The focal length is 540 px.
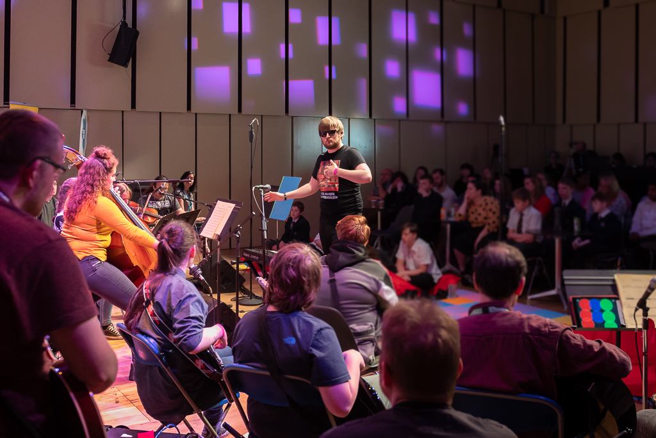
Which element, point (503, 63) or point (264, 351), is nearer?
point (264, 351)

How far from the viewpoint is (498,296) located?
183cm

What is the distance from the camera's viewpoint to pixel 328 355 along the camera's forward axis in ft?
5.79

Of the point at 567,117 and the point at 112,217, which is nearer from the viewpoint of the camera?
the point at 112,217

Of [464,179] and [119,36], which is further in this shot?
[464,179]

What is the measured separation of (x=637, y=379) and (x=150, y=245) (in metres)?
3.05

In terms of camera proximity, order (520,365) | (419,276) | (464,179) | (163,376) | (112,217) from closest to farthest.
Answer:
1. (520,365)
2. (163,376)
3. (112,217)
4. (419,276)
5. (464,179)

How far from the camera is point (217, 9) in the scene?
5105 mm

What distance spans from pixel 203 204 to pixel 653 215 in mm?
5543

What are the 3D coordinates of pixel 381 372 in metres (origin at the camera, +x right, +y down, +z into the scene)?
(0.11, 0.32, 1.14)

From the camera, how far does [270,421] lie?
1859mm

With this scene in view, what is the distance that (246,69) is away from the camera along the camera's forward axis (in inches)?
204

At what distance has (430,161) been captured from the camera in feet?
21.9

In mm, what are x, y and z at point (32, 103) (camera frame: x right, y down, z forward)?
(-2714, -1059, 5000)

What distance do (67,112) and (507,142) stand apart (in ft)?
24.4

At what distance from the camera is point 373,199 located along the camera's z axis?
462cm

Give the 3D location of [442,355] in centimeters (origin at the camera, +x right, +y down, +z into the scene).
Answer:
(23, 27, 108)

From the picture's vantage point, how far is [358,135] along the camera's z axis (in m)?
5.22

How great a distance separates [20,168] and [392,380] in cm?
92

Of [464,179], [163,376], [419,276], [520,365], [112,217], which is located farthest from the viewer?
[464,179]

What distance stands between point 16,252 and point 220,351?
73.4 inches

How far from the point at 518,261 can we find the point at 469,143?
6487mm

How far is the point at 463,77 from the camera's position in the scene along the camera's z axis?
805cm
